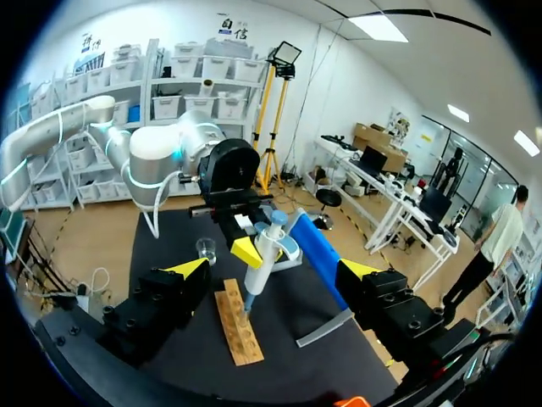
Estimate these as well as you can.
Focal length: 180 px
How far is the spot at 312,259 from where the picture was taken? 16.2 inches.
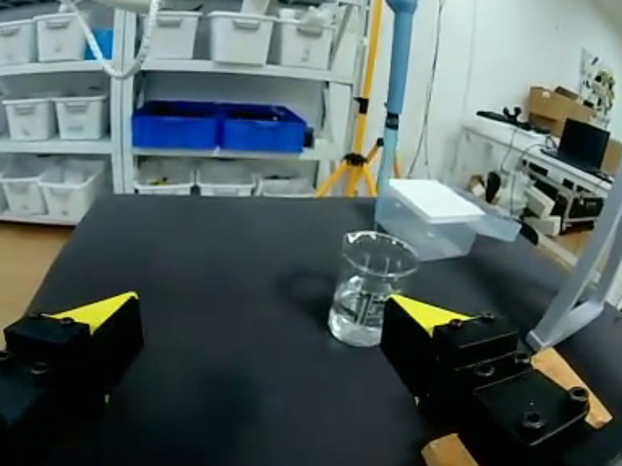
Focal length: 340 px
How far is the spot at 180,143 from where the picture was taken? 58.4 inches.
